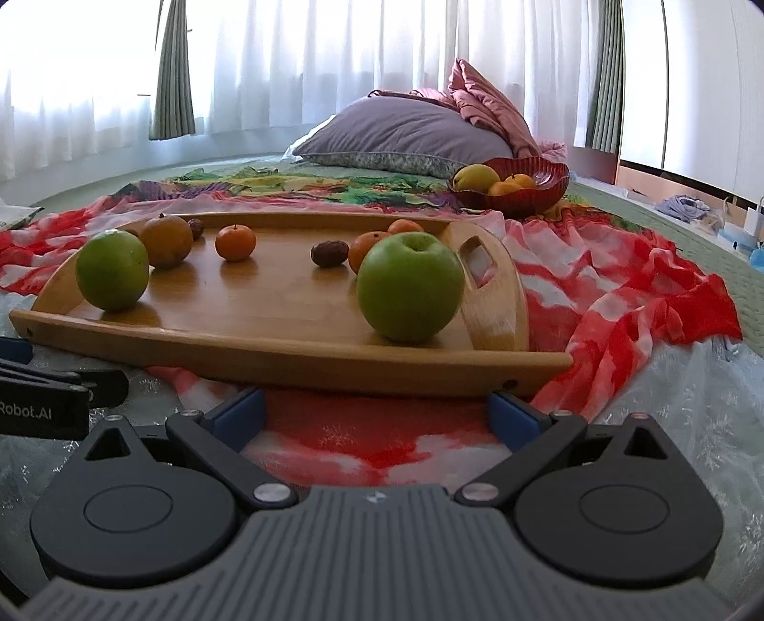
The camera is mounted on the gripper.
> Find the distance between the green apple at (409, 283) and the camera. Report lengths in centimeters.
Approx. 16.9 centimeters.
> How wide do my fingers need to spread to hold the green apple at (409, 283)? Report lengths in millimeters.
Approx. 54 millimeters.
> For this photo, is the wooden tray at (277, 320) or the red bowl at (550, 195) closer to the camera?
The wooden tray.
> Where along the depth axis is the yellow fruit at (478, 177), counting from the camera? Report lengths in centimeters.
Approx. 54.3 centimeters.
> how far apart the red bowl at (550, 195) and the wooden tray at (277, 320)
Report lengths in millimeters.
Approx. 458 millimeters.
